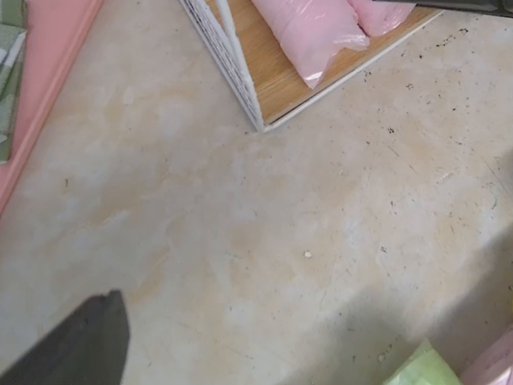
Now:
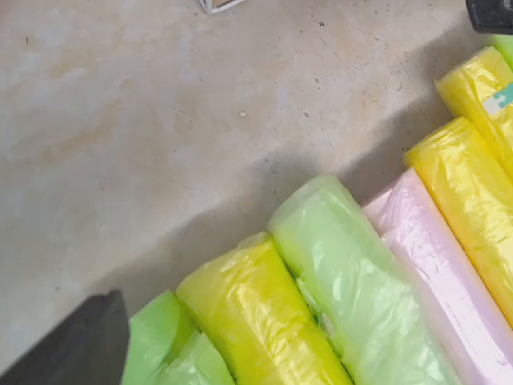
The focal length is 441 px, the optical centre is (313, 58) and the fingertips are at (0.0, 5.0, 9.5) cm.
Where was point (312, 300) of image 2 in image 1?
out of view
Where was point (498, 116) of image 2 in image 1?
out of view
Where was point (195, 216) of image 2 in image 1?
out of view
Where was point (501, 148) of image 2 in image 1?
out of view
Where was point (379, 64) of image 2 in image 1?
[465, 175]
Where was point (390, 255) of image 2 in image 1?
out of view
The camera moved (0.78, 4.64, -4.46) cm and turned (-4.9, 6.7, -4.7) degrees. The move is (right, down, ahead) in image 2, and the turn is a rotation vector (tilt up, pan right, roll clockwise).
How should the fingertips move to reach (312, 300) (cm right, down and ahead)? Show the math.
Same point in image 1: out of view, so can't triangulate
Depth by eye ≈ 23.9 cm
Right of the camera ≈ -0.1 cm
Down from the camera ≈ 12.2 cm
From the fingertips = (right, down, depth) - fingertips = (-0.1, 12.2, 23.9) - (0.0, 5.0, 9.5) = (-0.1, 7.2, 14.4) cm
Would the fingertips close on that exact spot? no
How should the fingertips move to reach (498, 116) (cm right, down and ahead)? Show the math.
Same point in image 1: out of view, so can't triangulate
Depth by eye ≈ 28.6 cm
Right of the camera ≈ 12.0 cm
Down from the camera ≈ 3.5 cm
From the fingertips = (right, down, depth) - fingertips = (12.0, 3.5, 28.6) - (0.0, 5.0, 9.5) = (12.0, -1.5, 19.1) cm
Would the fingertips close on that exact spot? no
